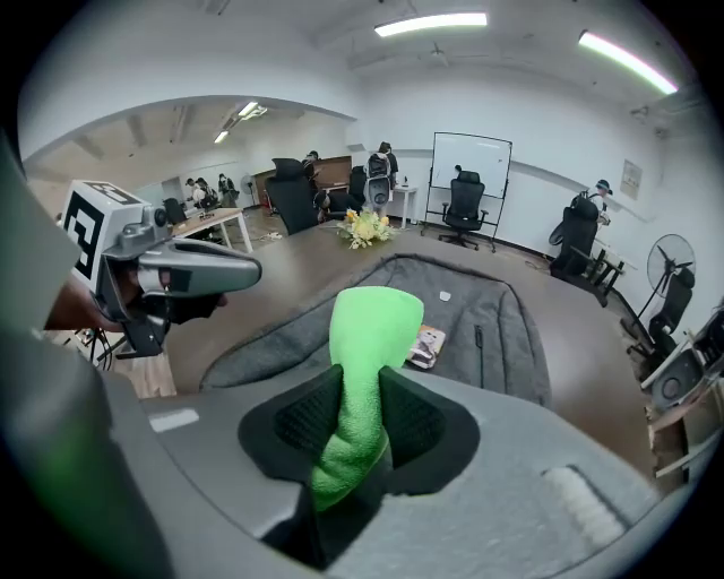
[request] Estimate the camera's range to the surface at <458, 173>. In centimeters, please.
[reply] I'd say 217.7 centimeters.
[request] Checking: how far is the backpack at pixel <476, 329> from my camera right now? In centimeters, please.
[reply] Its depth is about 21.6 centimeters.
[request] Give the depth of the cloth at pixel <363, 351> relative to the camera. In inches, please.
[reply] The depth is 3.8 inches.
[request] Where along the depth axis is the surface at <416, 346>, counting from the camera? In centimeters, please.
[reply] Its depth is about 20.1 centimeters.
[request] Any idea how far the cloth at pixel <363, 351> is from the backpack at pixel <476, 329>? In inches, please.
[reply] Around 8.0 inches.
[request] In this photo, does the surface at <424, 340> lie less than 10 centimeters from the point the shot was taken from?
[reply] no
